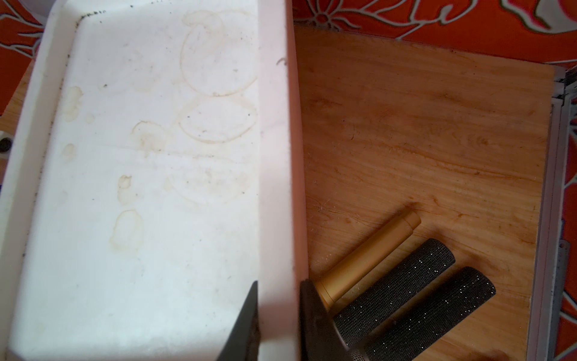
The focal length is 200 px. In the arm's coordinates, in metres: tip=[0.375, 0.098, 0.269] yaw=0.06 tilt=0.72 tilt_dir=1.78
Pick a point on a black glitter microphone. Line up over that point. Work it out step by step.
Black glitter microphone: at (431, 258)
Where the gripper would land: (284, 293)
Error right in the picture ≈ 0.181 m
Error up in the picture ≈ -0.006 m, after correcting for the viewing angle (in raw pixels, the point is above the landing spot)
Picture right, in the arm's axes = (cos(yaw), sin(yaw)) = (cos(0.06), sin(0.06)) = (0.998, 0.060)
Picture up, in the arm's axes = (-sin(yaw), cos(yaw)) = (-0.060, 0.998)
Move = error right × picture right + error up × picture up = 0.181 × (0.998, 0.060) + (-0.006) × (-0.060, 0.998) = (0.181, 0.005) m
New position = tip + move = (0.375, 0.098) + (0.181, 0.005) = (0.556, 0.103) m
Length of the move = √(0.181² + 0.005²) = 0.181 m
Already lined up (within 0.02 m)? 0.181 ≥ 0.02, so no
